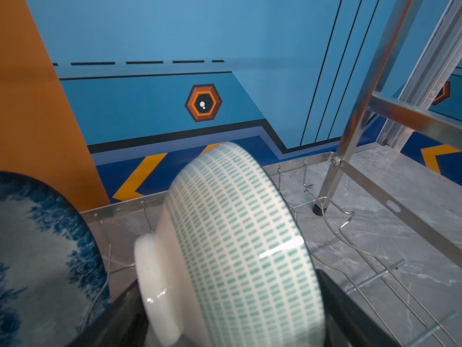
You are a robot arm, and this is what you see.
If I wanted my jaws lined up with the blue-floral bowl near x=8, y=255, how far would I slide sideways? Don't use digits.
left: thirteen centimetres
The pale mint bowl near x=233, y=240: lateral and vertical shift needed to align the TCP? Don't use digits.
left: zero centimetres, then up: four centimetres
